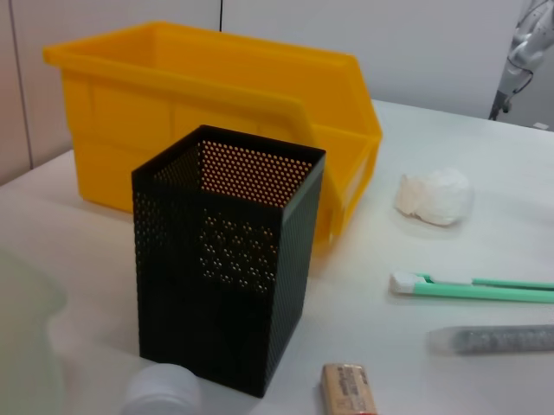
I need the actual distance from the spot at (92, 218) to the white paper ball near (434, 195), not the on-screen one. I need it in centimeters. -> 26.6 cm
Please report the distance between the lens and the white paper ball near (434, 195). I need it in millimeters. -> 420 mm
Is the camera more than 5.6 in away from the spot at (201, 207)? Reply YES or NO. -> YES
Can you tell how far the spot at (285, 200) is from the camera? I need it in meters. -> 0.291 m
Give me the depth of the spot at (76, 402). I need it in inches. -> 10.0 in
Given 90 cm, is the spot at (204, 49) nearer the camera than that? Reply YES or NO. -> YES
